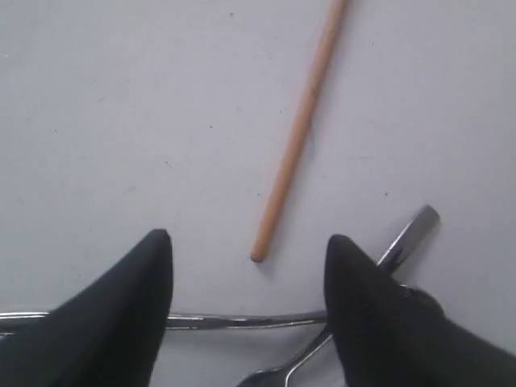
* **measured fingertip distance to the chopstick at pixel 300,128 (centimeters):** 8.9
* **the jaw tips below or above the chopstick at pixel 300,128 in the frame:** below
